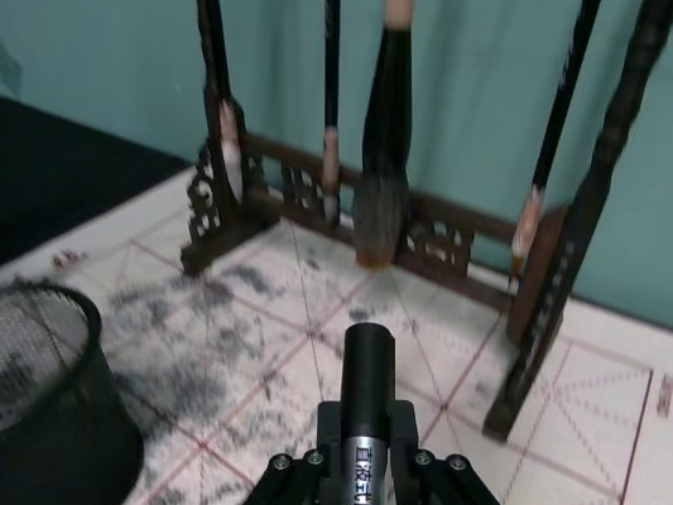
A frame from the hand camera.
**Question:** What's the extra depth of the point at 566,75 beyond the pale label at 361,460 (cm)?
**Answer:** 5

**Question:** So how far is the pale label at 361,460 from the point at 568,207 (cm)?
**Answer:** 16

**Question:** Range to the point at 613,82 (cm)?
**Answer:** 30

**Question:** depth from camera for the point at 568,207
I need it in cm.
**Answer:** 23

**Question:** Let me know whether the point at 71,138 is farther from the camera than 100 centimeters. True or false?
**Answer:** false

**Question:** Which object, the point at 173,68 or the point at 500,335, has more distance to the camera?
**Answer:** point at 173,68

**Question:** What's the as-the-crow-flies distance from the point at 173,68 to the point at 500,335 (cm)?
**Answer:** 40

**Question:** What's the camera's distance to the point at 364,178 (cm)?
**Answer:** 26

